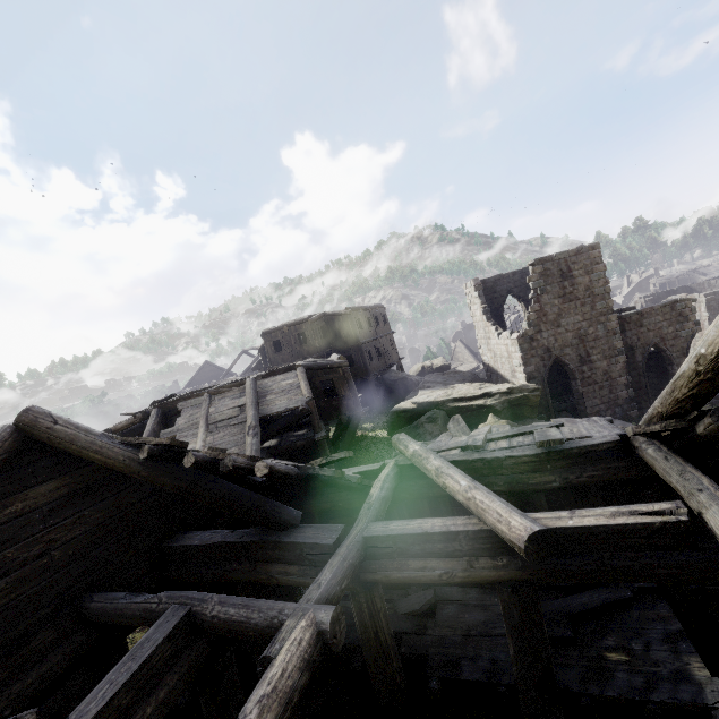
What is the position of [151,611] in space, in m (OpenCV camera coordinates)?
(-2.97, 3.60, 5.17)

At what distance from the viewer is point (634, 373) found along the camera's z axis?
22.3 metres

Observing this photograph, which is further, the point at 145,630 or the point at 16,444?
the point at 145,630

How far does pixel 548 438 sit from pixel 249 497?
5551 mm

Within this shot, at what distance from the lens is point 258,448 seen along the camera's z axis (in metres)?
13.6

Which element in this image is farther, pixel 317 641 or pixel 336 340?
pixel 336 340

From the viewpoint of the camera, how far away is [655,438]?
19.6ft

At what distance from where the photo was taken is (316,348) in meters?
27.3

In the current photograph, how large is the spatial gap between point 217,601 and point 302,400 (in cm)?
1124

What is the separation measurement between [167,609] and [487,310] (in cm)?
2322

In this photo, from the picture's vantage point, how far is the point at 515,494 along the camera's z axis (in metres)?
7.34

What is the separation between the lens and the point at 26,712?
403 centimetres

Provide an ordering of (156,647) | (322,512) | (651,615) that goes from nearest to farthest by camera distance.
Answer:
1. (156,647)
2. (651,615)
3. (322,512)

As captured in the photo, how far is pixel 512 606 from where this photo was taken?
5.01 metres

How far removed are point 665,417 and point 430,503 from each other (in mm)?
4596

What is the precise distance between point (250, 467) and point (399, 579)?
2.81 m

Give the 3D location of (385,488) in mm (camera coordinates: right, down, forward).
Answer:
(500, 2494, 7003)

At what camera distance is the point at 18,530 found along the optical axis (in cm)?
549

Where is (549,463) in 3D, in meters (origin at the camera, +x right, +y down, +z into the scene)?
(3.62, 1.99, 6.91)

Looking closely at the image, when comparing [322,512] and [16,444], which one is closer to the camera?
[16,444]

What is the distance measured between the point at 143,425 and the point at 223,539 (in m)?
15.7

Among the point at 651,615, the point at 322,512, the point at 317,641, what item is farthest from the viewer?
the point at 322,512

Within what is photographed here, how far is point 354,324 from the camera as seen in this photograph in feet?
93.7
